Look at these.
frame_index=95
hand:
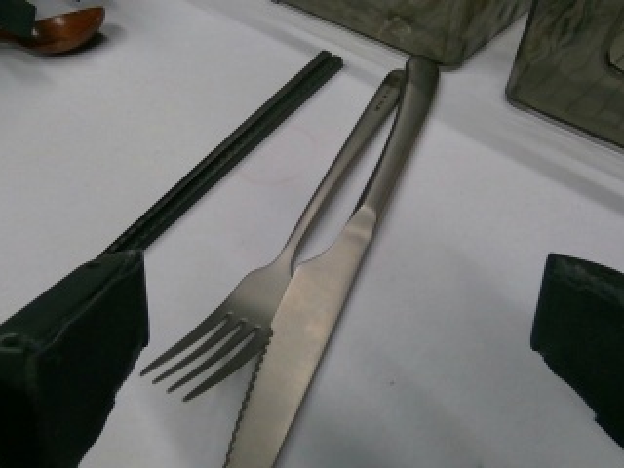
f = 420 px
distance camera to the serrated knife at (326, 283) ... 15.5 cm
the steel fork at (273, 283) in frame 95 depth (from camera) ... 15.8 cm
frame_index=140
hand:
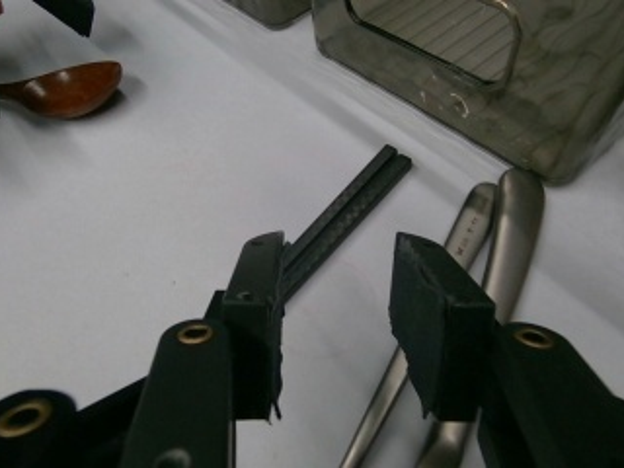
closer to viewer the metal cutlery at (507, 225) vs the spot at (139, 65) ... the metal cutlery at (507, 225)
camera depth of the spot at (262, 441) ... 13.2 cm
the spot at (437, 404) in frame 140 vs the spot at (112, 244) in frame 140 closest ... the spot at (437, 404) in frame 140
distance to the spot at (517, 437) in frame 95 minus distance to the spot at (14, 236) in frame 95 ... -6.2 cm
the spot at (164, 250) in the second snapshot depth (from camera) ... 17.6 cm
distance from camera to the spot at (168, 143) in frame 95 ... 21.0 cm
